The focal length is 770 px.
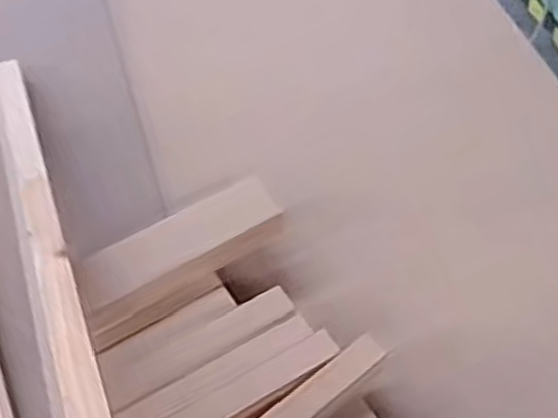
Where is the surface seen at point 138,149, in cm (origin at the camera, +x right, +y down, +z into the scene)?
(-16.9, -7.1, 96.0)

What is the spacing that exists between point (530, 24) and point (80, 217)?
1698 mm

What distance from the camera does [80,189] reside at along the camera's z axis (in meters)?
0.888

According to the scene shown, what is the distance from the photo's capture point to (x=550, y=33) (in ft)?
7.110

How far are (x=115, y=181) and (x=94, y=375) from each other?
1.212 ft

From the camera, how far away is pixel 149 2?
1187mm

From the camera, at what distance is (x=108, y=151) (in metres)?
0.944

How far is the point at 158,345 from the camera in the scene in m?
0.760

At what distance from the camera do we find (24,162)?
830 mm

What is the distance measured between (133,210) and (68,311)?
265mm

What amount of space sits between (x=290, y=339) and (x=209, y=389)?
0.297 feet

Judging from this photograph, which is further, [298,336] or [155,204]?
[155,204]

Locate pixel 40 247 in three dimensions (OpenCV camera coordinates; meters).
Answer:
(-0.213, 0.036, 0.712)

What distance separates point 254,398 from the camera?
2.402 ft

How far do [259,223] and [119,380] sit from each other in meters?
0.217

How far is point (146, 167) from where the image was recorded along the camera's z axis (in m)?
0.946

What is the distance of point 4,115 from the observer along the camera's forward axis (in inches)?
35.85

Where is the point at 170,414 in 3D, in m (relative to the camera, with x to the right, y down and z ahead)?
(-0.102, 0.193, 0.721)

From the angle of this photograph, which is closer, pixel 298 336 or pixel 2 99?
pixel 298 336

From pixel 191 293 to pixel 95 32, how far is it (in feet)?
1.601
